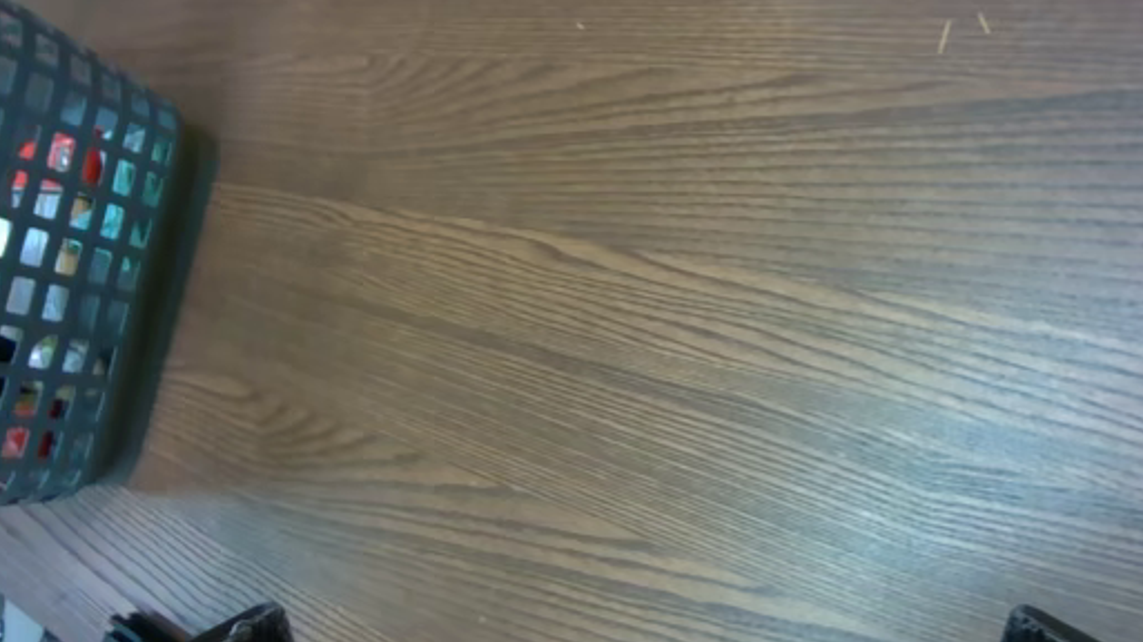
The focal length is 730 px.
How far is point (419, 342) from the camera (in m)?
0.507
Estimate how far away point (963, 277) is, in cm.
36.1
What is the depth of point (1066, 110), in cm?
35.4
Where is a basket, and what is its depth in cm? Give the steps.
Position in the image: (65, 161)
Edge pixels: (66, 39), (66, 493)
Size in pixels = 493 - 39 = 454 px
Physical size ≈ 34.6 cm
Depth = focal length · physical size / size in pixels = 730 · 34.6 / 454 = 55.6 cm
